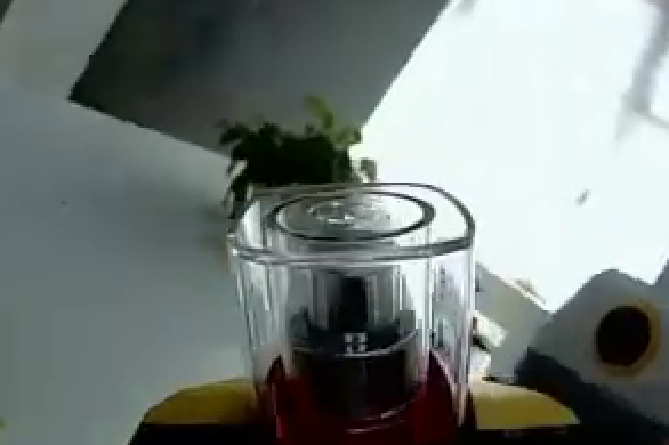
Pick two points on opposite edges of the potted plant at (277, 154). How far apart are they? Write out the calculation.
Actual size ~ 33.0 cm
Edge pixels: (230, 167), (360, 133)
Size in the image = sqrt((360 - 230)**2 + (167 - 133)**2) = 134 px
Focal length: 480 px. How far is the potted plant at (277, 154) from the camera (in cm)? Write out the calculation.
Distance = focal length * actual size / size in the image = 480 * 33.0 / 134 = 118.2 cm
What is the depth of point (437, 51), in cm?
271.6
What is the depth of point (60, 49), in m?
2.554
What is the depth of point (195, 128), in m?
3.075
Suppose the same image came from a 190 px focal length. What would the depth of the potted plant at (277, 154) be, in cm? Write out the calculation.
Distance = focal length * actual size / size in the image = 190 * 33.0 / 134 = 46.8 cm
